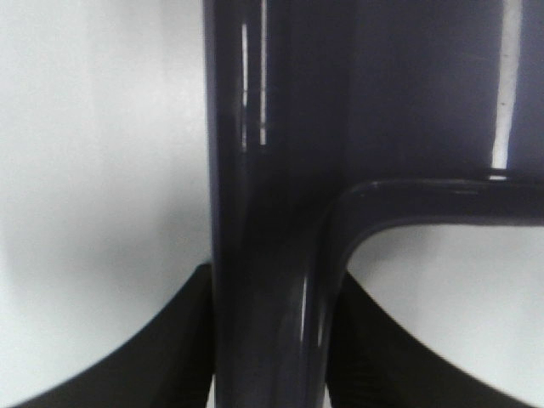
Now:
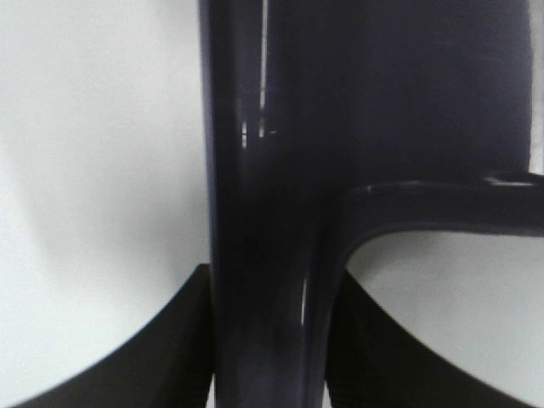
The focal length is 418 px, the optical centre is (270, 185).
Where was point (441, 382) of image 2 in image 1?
on the gripper
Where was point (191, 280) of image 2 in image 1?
on the gripper
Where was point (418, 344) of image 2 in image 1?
on the gripper
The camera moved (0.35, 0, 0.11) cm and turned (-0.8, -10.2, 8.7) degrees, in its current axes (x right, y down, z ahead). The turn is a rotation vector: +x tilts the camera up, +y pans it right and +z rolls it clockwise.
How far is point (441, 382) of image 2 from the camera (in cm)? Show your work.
In image 1: it moves with the camera, so can't triangulate
Estimated depth ≈ 6.6 cm
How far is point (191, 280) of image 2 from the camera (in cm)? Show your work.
In image 1: it moves with the camera, so can't triangulate
Estimated depth ≈ 10.4 cm
